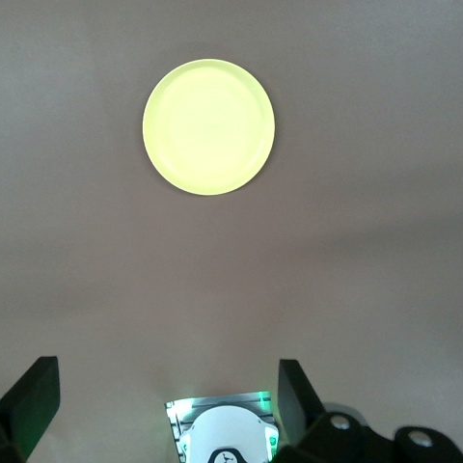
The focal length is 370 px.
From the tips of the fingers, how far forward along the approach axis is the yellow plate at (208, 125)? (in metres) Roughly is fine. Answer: 0.39 m
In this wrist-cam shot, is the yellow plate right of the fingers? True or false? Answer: True
